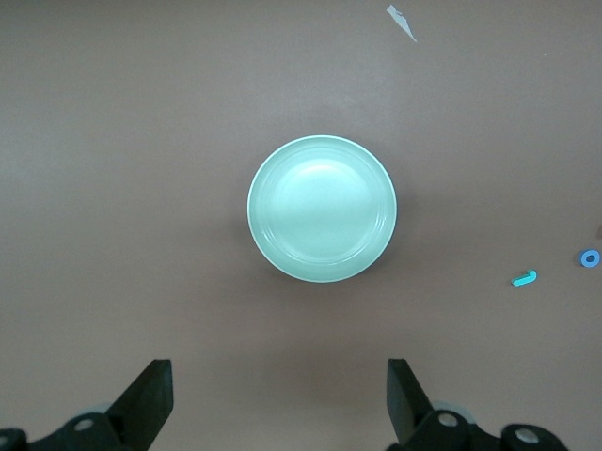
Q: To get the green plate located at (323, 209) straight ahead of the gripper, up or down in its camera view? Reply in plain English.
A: Nudge it up.
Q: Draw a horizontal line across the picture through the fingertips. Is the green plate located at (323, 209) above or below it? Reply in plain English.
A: In the picture, the green plate located at (323, 209) is above the fingertips.
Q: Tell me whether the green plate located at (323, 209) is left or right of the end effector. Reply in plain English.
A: Right for the green plate located at (323, 209).
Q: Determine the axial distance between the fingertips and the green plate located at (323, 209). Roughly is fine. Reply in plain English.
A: Approximately 34 centimetres.
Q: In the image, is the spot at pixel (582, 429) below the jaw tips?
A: Yes.
